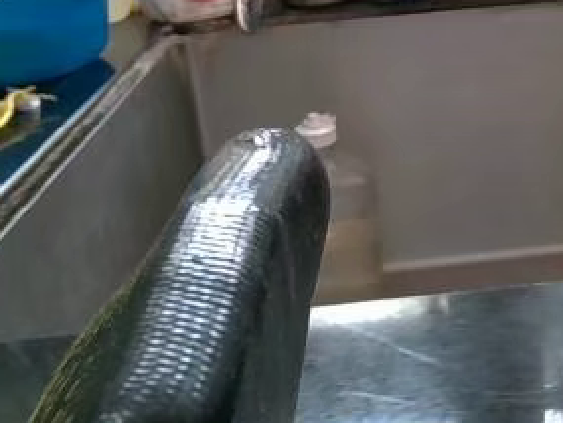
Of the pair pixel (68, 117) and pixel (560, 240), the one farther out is pixel (560, 240).
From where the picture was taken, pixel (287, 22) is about 57.9 cm away.
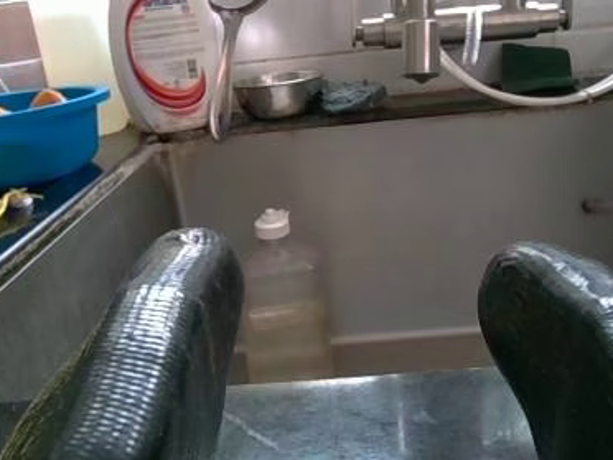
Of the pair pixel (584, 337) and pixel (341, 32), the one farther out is pixel (341, 32).
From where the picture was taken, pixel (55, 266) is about 36.4 cm away.
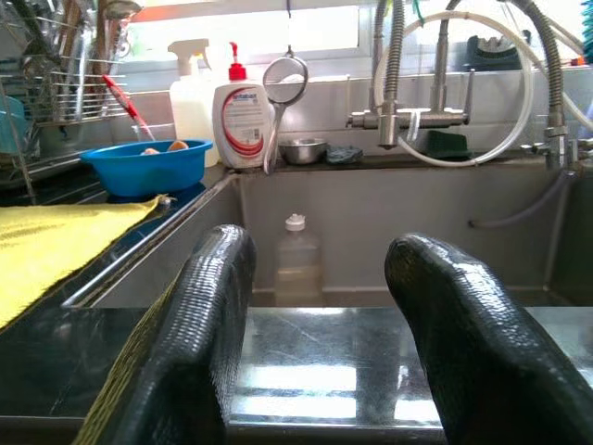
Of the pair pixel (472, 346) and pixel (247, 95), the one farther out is pixel (247, 95).
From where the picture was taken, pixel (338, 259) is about 62.9 cm away.
